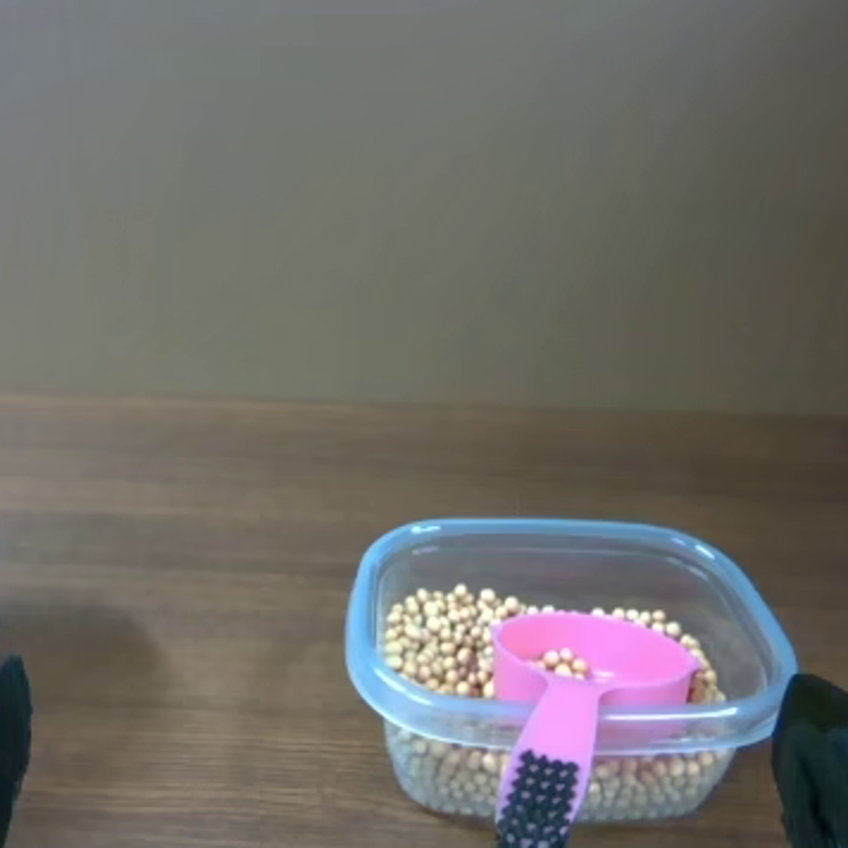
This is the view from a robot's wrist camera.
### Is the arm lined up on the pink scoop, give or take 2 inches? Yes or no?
No.

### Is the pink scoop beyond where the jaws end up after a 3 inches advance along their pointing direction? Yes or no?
Yes.

